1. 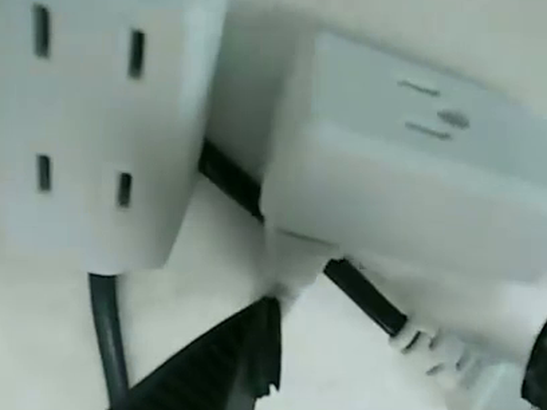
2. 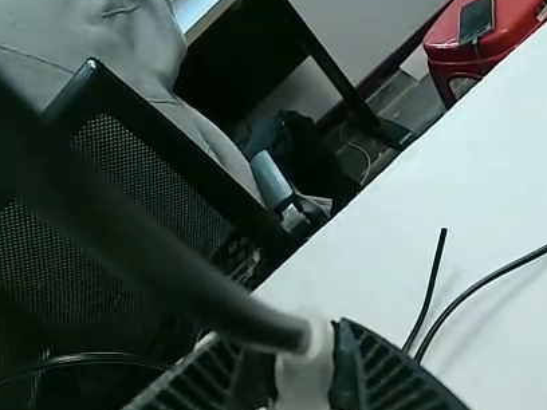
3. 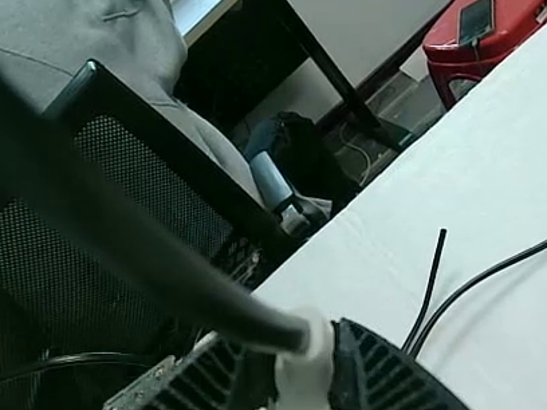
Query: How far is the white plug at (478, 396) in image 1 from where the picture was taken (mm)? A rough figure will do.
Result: approx. 127 millimeters
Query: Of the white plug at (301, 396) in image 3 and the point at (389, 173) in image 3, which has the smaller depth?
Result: the white plug at (301, 396) in image 3
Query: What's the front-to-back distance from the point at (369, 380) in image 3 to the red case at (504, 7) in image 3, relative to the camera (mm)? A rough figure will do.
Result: approx. 961 millimeters
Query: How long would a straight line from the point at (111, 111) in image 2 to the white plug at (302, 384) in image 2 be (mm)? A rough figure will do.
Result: approx. 514 millimeters
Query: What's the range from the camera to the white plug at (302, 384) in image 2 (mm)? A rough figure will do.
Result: approx. 119 millimeters
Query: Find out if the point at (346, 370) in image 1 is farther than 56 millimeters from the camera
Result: yes
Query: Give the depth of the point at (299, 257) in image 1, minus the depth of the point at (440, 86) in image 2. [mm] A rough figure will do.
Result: -1105 millimeters
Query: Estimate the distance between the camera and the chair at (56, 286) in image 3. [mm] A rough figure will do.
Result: approx. 707 millimeters
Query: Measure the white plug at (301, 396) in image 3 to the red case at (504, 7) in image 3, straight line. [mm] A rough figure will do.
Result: approx. 1101 millimeters
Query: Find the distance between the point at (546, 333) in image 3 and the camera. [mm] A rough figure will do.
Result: approx. 270 millimeters
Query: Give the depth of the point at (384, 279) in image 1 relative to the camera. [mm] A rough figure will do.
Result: approx. 120 millimeters
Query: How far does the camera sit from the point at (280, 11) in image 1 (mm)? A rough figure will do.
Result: approx. 101 millimeters
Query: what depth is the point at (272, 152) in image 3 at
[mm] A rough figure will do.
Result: approx. 1146 millimeters
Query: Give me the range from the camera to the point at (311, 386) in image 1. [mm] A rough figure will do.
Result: approx. 130 millimeters
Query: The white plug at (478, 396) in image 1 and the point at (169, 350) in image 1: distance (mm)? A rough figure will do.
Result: approx. 67 millimeters
